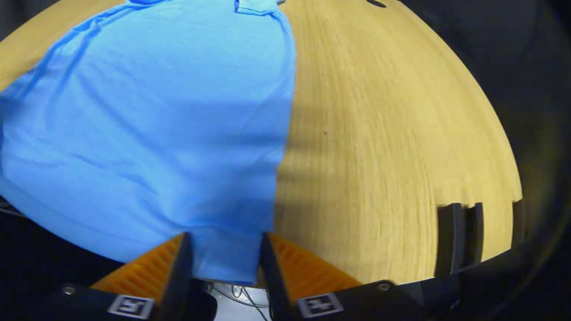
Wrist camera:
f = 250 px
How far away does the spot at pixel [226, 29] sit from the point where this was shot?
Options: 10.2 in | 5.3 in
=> 10.2 in
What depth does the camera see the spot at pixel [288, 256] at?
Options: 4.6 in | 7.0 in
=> 4.6 in
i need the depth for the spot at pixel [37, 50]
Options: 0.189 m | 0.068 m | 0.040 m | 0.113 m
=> 0.189 m
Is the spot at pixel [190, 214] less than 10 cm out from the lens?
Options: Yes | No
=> No
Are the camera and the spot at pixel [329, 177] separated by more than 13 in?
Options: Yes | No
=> No
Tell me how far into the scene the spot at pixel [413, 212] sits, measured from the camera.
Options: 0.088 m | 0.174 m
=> 0.174 m
